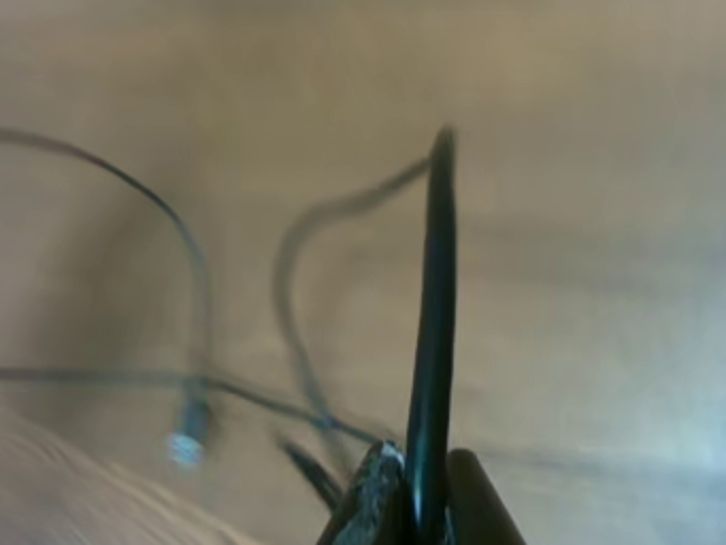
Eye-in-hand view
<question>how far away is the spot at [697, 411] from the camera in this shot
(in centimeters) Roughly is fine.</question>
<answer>29 centimeters</answer>
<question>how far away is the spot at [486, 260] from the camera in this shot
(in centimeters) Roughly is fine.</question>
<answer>37 centimeters</answer>
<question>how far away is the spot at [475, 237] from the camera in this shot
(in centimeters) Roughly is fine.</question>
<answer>38 centimeters</answer>
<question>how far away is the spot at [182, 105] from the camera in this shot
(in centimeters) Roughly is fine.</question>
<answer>57 centimeters</answer>
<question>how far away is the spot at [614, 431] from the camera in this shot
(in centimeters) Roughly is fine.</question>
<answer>31 centimeters</answer>
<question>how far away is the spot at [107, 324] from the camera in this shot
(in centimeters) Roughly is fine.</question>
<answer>56 centimeters</answer>
